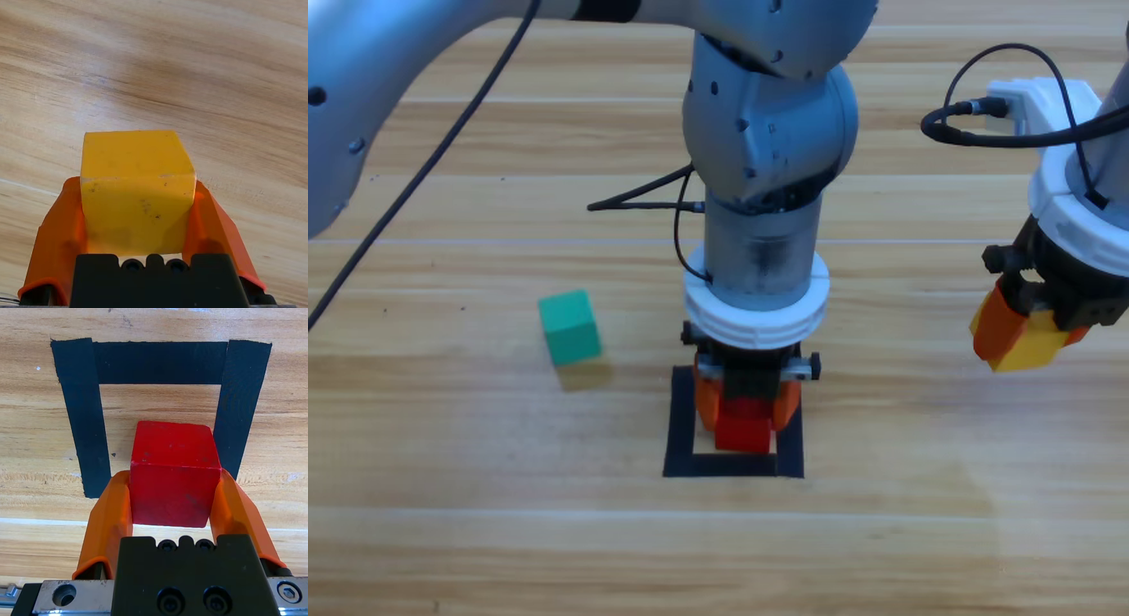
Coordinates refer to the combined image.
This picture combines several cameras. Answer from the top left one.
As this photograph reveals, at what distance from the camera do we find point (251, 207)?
258 millimetres

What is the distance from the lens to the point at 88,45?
0.665 ft

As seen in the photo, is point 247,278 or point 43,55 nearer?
point 247,278

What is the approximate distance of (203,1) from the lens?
19.6cm

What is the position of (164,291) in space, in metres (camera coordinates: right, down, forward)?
(0.003, 0.033, 0.073)

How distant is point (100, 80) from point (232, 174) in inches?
4.84

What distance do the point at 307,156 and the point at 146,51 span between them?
0.141 metres

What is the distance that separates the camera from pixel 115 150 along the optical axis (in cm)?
13.2

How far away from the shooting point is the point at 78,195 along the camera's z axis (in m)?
0.127

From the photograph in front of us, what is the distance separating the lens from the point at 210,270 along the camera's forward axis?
0.080m

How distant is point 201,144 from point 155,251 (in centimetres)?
11.6

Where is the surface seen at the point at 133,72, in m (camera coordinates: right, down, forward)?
(-0.014, -0.055, 0.211)

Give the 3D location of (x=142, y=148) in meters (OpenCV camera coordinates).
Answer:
(-0.005, -0.002, 0.134)

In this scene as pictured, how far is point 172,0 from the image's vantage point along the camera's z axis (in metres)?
0.194

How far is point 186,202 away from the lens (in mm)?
125

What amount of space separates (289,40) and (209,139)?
7.9cm

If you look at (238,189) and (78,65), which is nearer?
(78,65)

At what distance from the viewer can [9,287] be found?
291 millimetres

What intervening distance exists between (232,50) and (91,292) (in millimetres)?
181

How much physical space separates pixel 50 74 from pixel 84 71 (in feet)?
0.079

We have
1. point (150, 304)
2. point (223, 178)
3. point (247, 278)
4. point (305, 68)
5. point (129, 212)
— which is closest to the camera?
point (150, 304)

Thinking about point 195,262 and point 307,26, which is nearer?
point 195,262

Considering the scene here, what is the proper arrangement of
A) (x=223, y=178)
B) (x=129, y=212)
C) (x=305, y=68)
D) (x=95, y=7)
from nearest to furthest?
(x=129, y=212)
(x=95, y=7)
(x=305, y=68)
(x=223, y=178)
